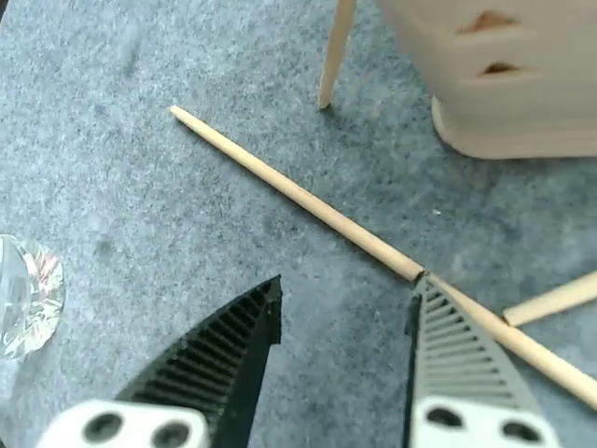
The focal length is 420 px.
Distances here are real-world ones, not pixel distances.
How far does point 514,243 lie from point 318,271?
0.208 ft

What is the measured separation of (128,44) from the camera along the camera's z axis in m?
0.218

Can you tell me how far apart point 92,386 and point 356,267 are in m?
0.133

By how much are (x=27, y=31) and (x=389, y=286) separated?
266 millimetres

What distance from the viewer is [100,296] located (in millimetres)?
194

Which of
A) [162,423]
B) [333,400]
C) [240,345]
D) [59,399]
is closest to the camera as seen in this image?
[162,423]

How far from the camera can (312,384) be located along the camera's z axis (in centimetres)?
14.4

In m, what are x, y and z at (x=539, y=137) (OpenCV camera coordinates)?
(0.071, -0.023, 0.121)

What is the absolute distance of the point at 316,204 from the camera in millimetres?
153

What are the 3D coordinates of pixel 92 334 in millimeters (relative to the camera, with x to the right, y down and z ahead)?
(-89, 52, 193)

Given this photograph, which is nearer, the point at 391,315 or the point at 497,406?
the point at 497,406

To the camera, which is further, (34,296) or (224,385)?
(34,296)

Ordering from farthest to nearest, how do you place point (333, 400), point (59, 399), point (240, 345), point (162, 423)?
1. point (59, 399)
2. point (333, 400)
3. point (240, 345)
4. point (162, 423)

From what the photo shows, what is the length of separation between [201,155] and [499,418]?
147mm

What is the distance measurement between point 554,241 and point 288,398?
0.319ft

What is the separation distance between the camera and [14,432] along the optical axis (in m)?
0.216

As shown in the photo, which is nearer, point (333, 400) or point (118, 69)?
point (333, 400)

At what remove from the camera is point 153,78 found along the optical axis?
0.207 metres

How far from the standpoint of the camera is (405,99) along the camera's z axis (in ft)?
0.485

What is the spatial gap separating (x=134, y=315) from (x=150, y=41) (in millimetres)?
133

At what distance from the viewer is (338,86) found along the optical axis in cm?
16.1

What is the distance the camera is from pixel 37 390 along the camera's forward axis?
210mm

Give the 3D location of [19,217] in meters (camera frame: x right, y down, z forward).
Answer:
(-0.150, -0.001, 0.236)
